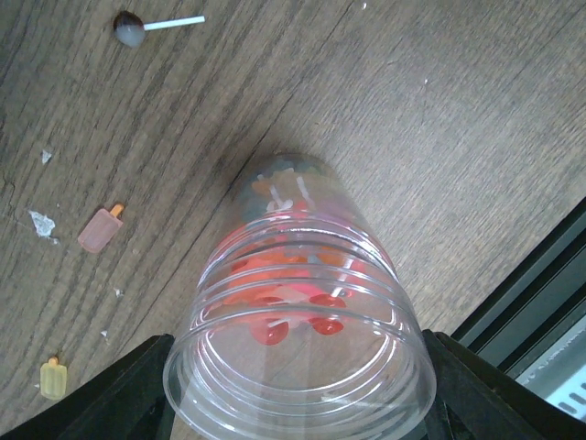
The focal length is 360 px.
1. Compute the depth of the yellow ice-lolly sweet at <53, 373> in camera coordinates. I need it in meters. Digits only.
0.241
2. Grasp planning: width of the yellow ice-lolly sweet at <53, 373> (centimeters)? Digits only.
1.7
